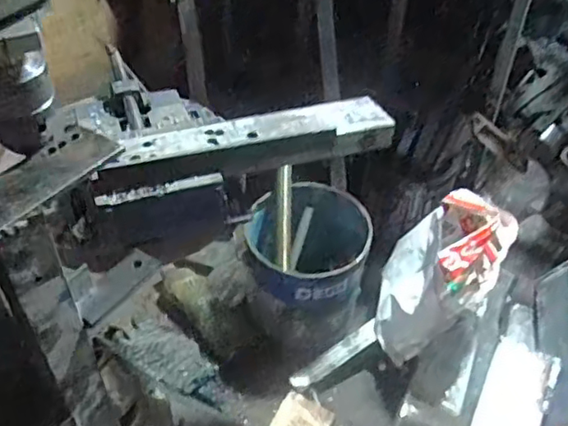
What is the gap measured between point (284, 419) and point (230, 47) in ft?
2.73

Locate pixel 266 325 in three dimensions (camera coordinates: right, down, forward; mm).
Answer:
(-29, 185, 1012)

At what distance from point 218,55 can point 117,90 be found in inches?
29.31

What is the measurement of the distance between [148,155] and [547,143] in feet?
3.29

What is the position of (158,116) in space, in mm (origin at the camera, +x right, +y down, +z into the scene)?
(-143, -110, 690)

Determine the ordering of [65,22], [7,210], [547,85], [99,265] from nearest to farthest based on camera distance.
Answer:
[7,210], [99,265], [65,22], [547,85]

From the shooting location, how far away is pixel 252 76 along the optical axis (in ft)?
4.53

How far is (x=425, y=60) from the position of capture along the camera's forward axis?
43.45 inches

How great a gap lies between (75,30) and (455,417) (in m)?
0.90

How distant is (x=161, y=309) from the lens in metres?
1.09

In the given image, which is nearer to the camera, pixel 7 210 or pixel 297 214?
pixel 7 210

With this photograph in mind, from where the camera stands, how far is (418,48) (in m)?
1.11

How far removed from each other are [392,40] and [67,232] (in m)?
0.75

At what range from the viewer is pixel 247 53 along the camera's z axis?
1358 millimetres

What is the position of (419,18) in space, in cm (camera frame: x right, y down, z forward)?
(23.3, -33.7, 108.8)

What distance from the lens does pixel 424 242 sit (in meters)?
0.96

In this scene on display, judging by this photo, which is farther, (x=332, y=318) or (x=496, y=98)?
(x=496, y=98)

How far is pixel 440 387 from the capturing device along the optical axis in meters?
0.94

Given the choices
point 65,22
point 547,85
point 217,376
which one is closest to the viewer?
point 217,376

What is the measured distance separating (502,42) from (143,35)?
0.67 metres

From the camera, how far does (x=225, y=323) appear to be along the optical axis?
3.315 ft

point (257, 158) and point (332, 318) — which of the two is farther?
point (332, 318)

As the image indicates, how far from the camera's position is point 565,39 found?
56.51 inches
